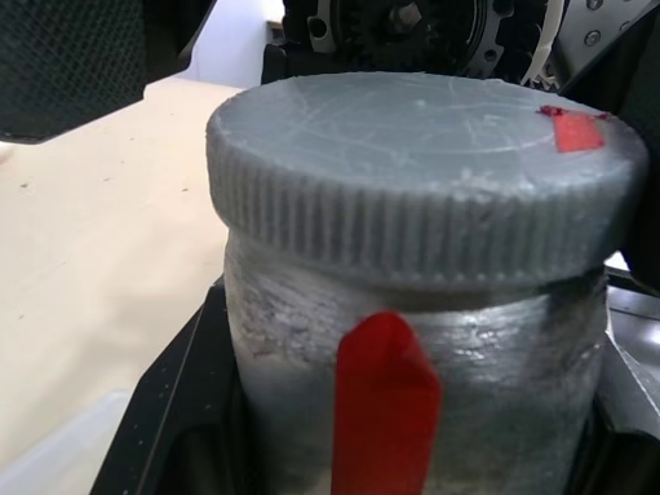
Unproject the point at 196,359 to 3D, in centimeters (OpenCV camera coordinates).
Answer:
(-1.7, 1.5, 6.7)

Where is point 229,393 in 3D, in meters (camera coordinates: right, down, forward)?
(-0.012, 0.018, 0.062)

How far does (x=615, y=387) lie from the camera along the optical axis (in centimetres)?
6.3

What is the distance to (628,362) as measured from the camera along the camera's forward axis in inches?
2.65

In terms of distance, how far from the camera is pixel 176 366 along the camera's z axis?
0.07 metres

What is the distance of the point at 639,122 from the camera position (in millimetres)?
61

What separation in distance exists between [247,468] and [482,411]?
31mm

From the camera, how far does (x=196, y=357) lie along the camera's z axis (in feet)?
0.22

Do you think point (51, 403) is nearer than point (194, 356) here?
No

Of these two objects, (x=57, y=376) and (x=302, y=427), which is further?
(x=57, y=376)

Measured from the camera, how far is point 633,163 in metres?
0.06

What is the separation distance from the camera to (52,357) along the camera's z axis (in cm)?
31.5

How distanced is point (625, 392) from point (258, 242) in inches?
1.93

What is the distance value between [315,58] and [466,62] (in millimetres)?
38

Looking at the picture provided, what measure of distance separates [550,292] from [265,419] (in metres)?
0.04

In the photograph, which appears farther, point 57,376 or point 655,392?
point 57,376

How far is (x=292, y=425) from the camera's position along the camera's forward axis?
0.06 metres
